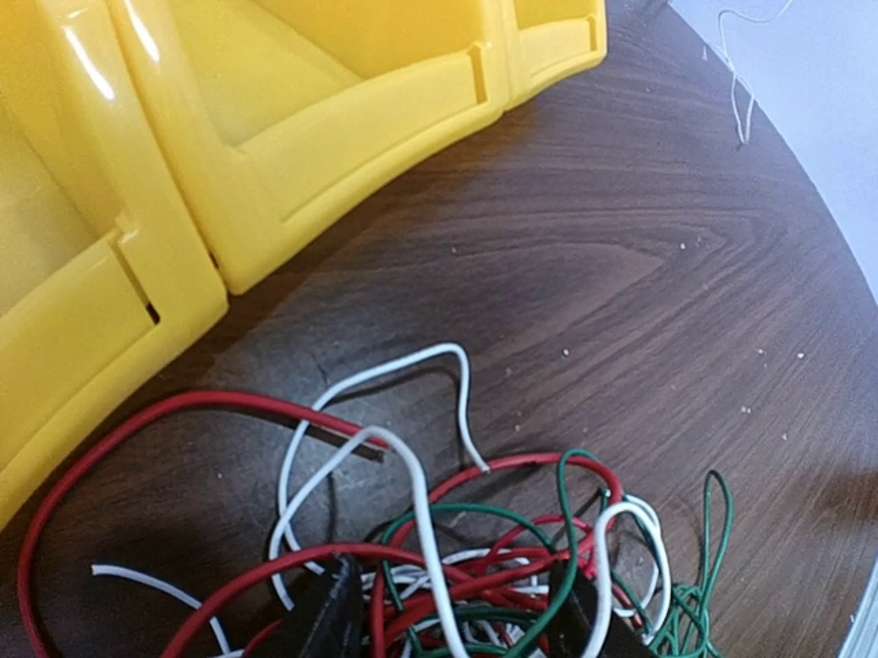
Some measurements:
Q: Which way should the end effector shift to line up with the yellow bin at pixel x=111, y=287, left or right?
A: left
